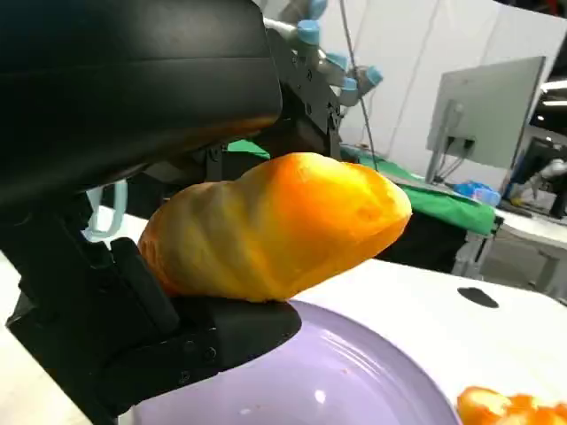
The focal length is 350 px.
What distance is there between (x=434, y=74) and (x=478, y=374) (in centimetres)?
197.7

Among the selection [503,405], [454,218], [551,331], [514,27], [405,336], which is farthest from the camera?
[514,27]

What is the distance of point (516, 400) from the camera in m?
0.237

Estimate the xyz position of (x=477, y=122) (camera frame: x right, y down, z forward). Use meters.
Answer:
(0.674, -0.327, 1.236)

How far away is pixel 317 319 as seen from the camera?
30.1 cm

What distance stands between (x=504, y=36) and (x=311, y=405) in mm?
2307

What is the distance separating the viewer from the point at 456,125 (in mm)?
1340

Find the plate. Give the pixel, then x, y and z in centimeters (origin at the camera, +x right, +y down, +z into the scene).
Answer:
(354,382), at (4.9, 12.4, 25.4)

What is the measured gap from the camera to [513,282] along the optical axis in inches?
91.98

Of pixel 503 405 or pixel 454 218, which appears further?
pixel 454 218

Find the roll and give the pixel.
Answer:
[275, 226]

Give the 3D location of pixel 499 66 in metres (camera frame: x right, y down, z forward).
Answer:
(0.705, -0.494, 1.154)

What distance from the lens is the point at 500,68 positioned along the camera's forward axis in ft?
3.781

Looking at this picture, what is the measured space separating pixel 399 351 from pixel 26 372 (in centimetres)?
24.7

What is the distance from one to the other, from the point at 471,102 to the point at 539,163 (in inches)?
45.25

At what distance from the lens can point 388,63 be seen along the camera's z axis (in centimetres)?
191.1

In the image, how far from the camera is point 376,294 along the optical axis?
1.422 ft

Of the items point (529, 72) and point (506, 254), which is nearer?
point (529, 72)

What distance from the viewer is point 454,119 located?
1.338 metres
